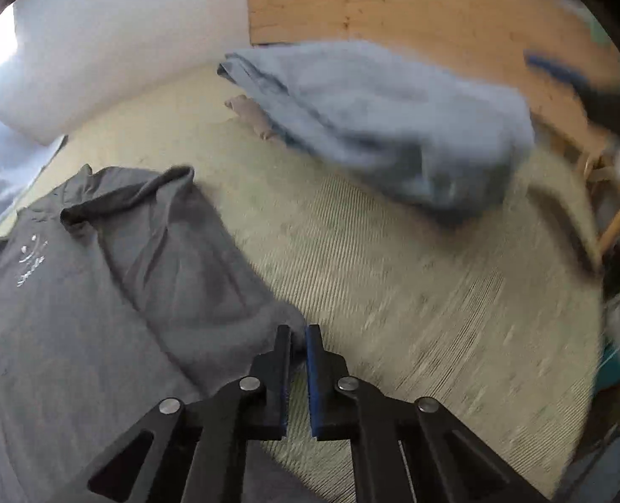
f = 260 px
Q: Does the camera see the spot at 373,112 at a greater distance than the spot at 322,413? Yes or no?
A: Yes
Q: how far away is the spot at 220,192 from the spot at 501,375
(in centimeters)
A: 28.4 cm
Q: I need to know: is the spot at 220,192 nearer the camera than the spot at 501,375 is? Yes or no?
A: No
Q: How far off is the spot at 357,411 from whoever took this picture in centimeters?
A: 6.2 cm
Q: I need to know: is the spot at 323,56 nearer the camera than the spot at 132,260 is? Yes or no?
A: No
Q: what is distance between the spot at 373,112 and the spot at 132,260
(in centimeters)
A: 23.1 cm
